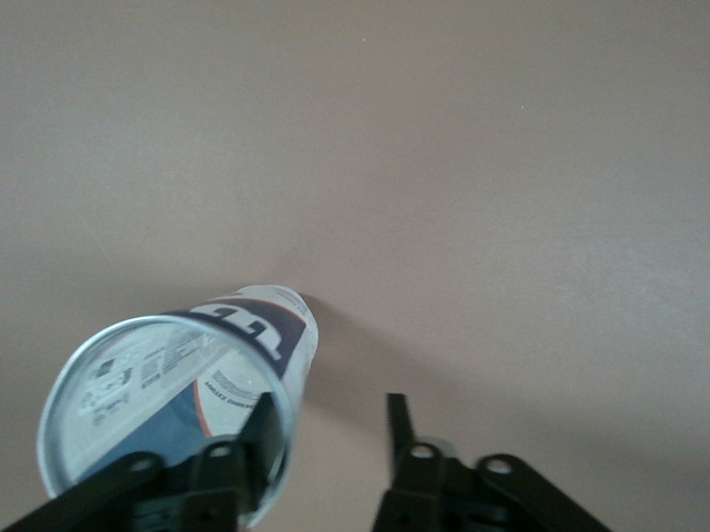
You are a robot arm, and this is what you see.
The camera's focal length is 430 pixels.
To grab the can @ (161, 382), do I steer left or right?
left
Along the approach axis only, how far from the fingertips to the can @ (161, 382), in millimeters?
40
